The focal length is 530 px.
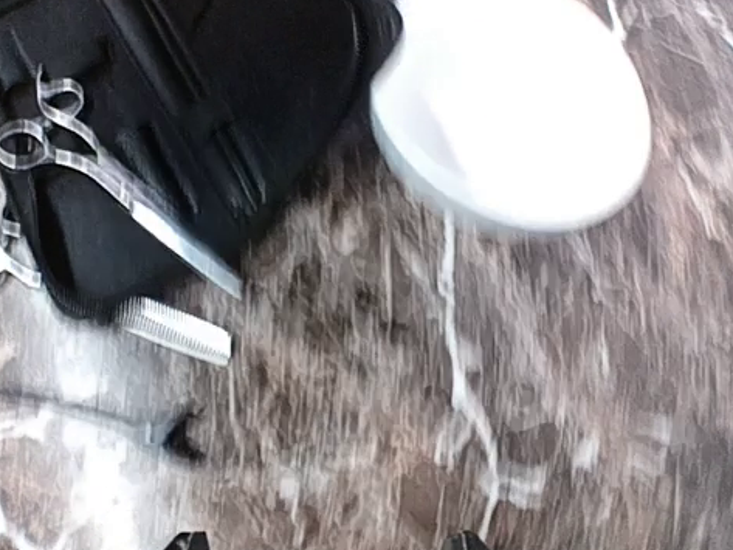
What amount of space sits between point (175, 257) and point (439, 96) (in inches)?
5.04

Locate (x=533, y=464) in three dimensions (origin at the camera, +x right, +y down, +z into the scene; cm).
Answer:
(7.7, 8.4, 22.3)

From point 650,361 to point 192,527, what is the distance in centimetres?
22.9

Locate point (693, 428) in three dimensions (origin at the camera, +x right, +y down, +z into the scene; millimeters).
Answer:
(170, 77, 232)

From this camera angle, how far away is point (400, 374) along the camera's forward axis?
227 mm

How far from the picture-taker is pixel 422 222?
244mm

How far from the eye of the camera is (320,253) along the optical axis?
0.237 meters

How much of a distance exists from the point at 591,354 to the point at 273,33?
0.653 ft

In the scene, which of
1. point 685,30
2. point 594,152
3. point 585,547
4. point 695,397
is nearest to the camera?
point 594,152

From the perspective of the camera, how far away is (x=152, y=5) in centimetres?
24.0

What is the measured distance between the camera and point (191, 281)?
0.748 ft

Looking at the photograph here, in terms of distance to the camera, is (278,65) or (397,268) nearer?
(278,65)

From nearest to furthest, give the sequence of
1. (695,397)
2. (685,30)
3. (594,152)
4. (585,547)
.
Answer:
(594,152), (585,547), (695,397), (685,30)

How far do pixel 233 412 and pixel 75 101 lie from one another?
0.175 meters

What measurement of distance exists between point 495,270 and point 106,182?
0.607 feet

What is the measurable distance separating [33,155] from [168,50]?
85 millimetres

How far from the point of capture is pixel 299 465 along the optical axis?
0.215 m

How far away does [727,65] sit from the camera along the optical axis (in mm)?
290

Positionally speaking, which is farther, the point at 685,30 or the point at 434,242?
the point at 685,30

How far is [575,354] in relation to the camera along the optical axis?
0.236 m

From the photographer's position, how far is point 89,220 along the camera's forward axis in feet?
0.717

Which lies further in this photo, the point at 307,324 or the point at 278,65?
the point at 307,324

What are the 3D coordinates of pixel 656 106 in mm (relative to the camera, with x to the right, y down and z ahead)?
(173, -100, 274)
